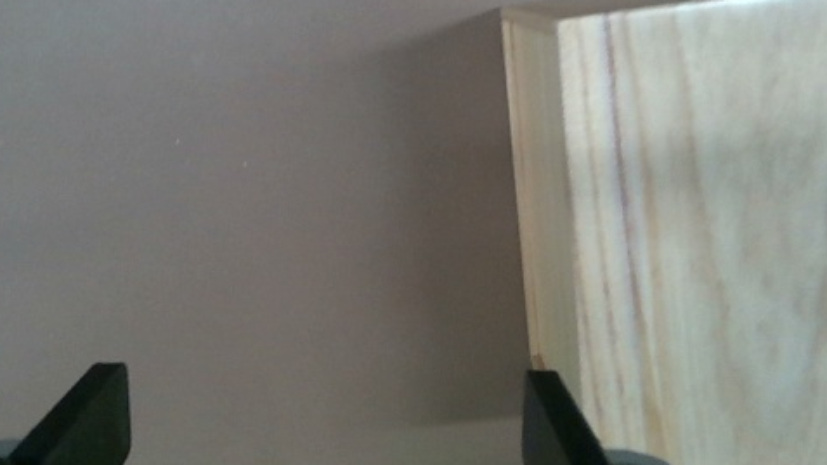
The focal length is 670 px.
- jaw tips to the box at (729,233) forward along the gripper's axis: 25cm
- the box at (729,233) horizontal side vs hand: right
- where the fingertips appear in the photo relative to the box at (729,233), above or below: below
